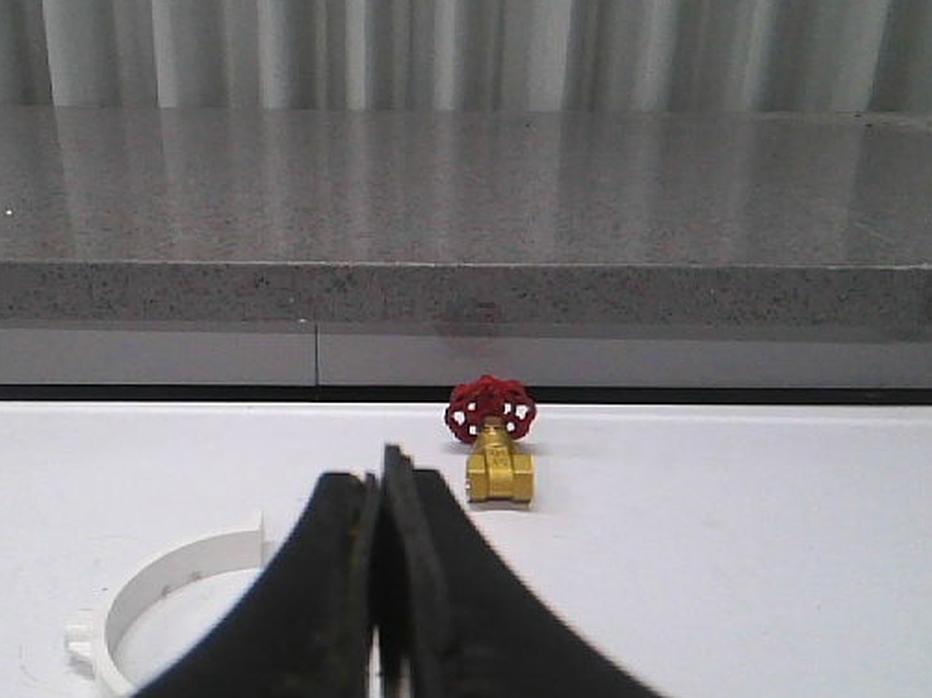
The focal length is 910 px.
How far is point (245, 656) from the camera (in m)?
0.08
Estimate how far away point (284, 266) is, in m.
0.57
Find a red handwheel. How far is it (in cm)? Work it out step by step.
Pixel: (489, 398)
Edges: (445, 411), (534, 404)
Apparent size = sqrt((534 - 445)^2 + (411 - 404)^2) = 89 px
Actual size: about 5.2 cm
Depth = focal length * actual size / apparent size = 910 * 5.2 / 89 = 53.2 cm
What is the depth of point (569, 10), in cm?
102.0
